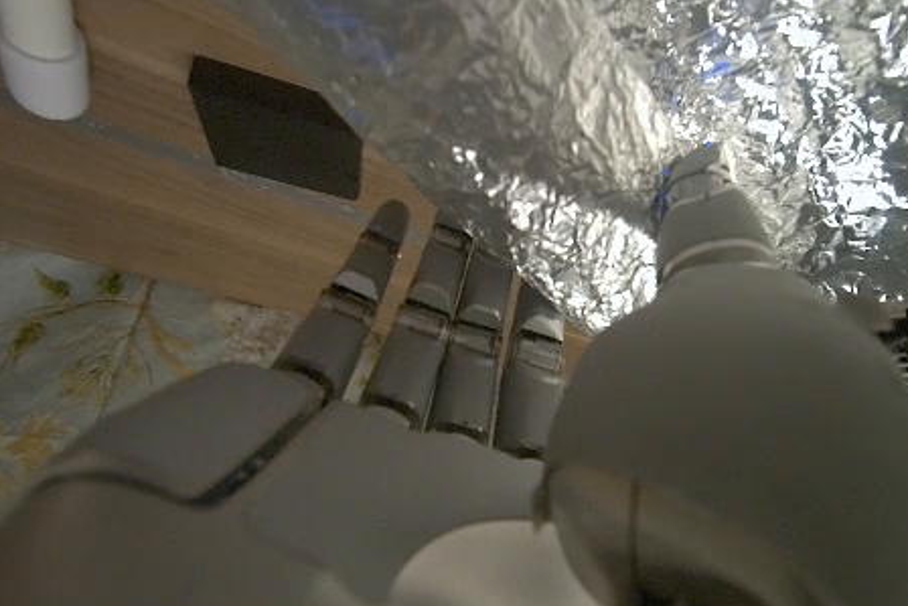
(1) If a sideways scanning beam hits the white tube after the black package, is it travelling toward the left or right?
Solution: Left.
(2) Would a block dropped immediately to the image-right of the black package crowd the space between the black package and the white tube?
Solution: No.
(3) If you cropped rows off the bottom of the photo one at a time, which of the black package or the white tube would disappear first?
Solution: The black package.
